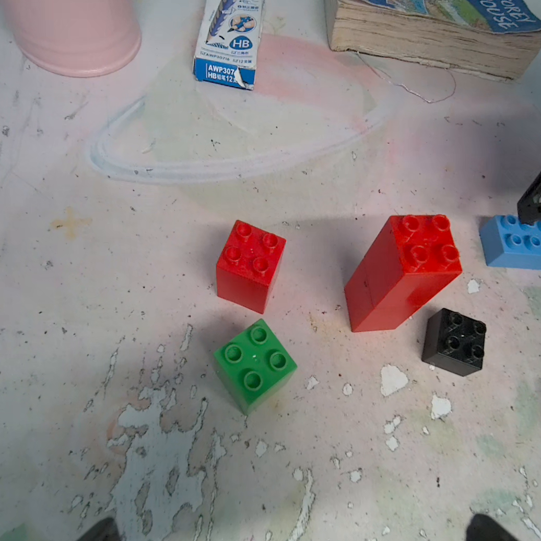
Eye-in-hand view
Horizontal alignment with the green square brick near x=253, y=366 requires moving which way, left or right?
My answer: left.
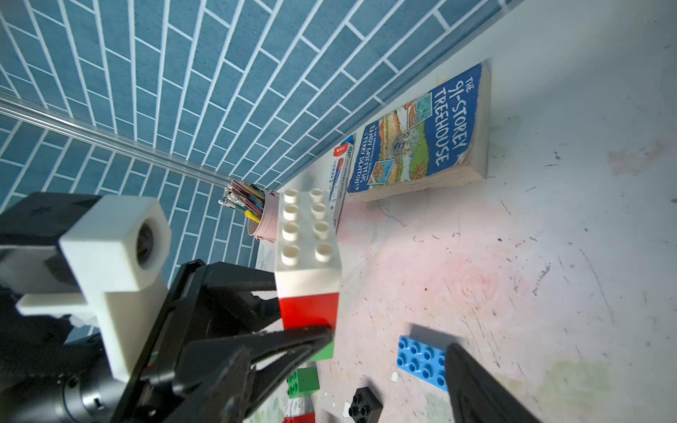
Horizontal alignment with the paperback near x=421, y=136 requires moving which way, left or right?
My answer: right.
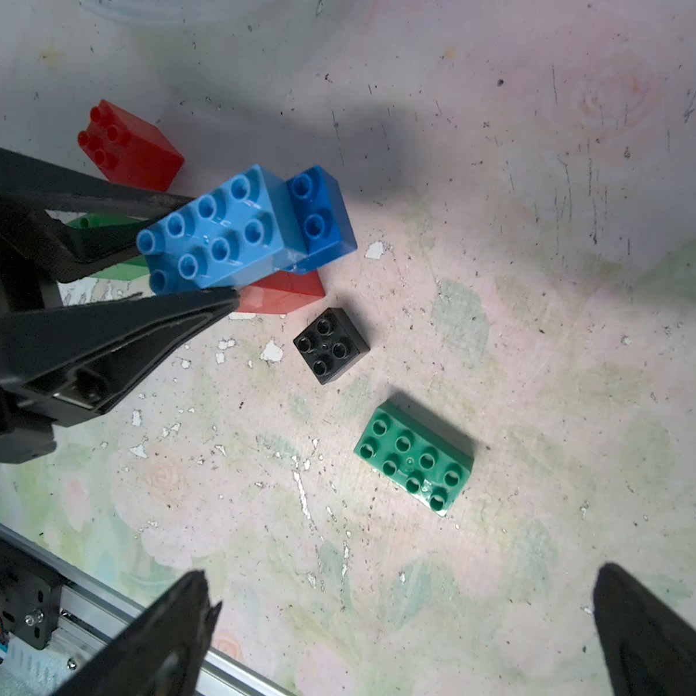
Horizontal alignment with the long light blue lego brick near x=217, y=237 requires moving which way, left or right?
My answer: left.
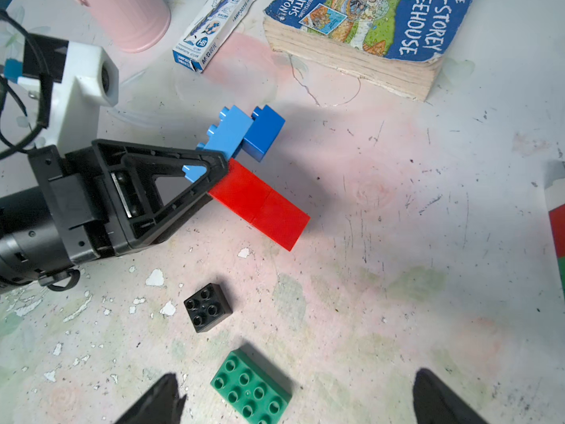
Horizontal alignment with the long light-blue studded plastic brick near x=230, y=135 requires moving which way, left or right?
My answer: left.
